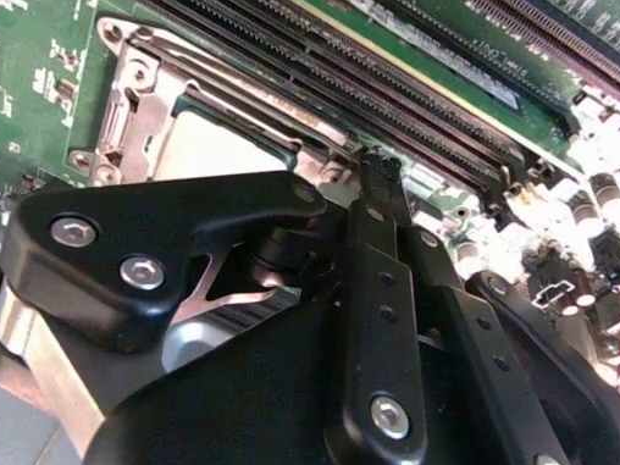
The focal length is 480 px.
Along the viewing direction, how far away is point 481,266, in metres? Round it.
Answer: Approximately 0.17 metres
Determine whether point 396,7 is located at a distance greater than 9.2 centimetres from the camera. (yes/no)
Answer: Yes
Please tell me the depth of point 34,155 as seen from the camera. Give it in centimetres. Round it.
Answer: Approximately 19 centimetres
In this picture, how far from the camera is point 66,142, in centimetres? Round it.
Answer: Approximately 18 centimetres
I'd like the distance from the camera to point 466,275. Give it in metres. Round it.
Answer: Approximately 0.17 metres
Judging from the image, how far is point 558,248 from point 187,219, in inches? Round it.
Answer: Approximately 5 inches
